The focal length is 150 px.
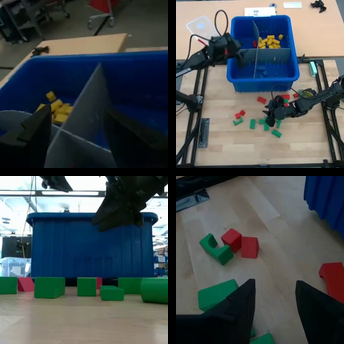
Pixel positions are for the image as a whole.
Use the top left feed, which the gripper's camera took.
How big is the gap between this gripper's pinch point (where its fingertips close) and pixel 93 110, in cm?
31.2

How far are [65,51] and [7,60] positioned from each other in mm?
2518

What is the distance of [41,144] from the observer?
2.90 inches

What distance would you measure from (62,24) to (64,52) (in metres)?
2.68

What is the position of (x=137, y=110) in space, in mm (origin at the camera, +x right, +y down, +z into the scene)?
(167, 83, 498)

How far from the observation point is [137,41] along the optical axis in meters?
2.08

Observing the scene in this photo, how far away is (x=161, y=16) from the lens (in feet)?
7.80

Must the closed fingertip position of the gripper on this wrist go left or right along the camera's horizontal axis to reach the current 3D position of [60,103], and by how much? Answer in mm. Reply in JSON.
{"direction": "left", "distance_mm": 90}

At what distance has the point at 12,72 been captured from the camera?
1039 mm

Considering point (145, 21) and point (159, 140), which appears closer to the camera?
point (159, 140)

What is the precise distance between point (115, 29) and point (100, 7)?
1.814ft

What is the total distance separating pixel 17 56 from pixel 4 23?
982 millimetres

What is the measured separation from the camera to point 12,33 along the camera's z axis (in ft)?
11.35

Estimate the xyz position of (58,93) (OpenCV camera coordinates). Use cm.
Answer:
(-11.0, 4.1, 63.7)

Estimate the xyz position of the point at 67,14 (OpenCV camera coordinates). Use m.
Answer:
(-0.418, -1.733, 3.732)

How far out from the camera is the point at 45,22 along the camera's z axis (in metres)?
3.99

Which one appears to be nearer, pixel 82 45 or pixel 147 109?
pixel 147 109

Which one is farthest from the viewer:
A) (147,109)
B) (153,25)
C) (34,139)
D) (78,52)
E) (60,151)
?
(153,25)

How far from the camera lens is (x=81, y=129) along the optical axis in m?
0.37

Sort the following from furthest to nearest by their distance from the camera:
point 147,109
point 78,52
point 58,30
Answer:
point 58,30, point 78,52, point 147,109

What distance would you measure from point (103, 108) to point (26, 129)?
0.43m

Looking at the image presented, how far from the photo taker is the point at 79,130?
365mm

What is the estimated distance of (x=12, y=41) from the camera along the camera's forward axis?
3660 mm

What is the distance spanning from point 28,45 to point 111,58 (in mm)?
3208

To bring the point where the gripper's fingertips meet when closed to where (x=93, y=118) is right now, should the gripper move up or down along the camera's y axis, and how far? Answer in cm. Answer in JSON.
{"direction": "down", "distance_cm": 7.6}

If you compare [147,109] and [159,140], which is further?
[147,109]

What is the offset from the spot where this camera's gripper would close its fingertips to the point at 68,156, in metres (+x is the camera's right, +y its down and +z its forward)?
(-0.029, 0.136, 0.211)
